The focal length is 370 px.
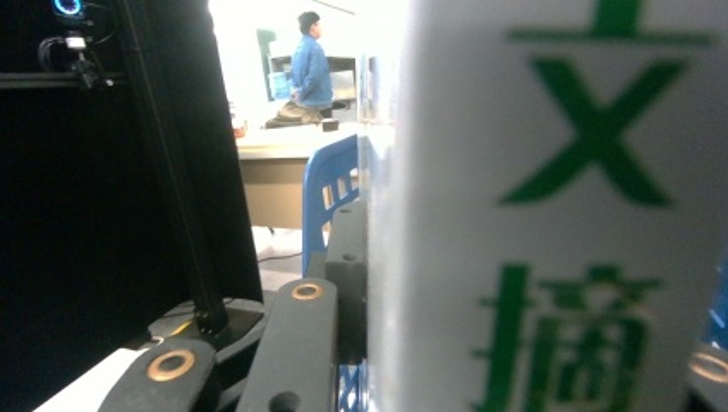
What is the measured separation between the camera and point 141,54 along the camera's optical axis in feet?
3.85

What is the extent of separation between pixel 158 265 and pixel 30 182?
484 millimetres

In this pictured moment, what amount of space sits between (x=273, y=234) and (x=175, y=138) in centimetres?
131.6

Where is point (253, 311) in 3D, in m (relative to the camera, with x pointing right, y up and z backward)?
(-0.465, -0.443, -1.573)

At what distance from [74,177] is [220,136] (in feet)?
1.46

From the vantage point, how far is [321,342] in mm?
64

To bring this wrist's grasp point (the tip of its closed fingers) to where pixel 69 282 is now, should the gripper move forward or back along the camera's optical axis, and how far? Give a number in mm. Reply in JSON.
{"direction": "forward", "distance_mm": 992}

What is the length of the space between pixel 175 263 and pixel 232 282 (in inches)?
8.88

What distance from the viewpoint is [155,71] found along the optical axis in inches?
47.87

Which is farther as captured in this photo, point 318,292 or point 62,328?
point 62,328

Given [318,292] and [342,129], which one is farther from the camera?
[342,129]

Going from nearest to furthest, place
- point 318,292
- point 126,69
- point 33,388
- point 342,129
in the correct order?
point 318,292, point 33,388, point 126,69, point 342,129

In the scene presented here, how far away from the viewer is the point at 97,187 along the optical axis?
3.833 ft

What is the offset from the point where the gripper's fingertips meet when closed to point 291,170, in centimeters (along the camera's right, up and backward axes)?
(-32.9, 16.5, -154.2)

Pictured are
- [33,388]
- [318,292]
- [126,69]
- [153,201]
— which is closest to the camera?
[318,292]

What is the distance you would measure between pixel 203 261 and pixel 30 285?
0.49 m

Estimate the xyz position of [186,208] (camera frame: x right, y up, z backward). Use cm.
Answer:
(-62.9, -0.7, -132.3)

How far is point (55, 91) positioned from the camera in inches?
41.86

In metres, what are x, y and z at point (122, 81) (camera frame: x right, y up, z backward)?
(-0.776, 0.404, -1.195)

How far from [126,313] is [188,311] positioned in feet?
1.02

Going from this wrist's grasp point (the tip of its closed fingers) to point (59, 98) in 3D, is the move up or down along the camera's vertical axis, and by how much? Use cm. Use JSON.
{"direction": "up", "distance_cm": 31.9}

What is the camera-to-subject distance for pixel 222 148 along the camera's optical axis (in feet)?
4.32

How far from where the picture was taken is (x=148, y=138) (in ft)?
4.15

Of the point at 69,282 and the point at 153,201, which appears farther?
the point at 153,201

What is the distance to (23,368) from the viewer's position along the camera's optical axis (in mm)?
1003

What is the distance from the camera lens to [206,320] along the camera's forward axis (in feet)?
4.70

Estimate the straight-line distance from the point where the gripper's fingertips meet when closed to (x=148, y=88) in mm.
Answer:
1353
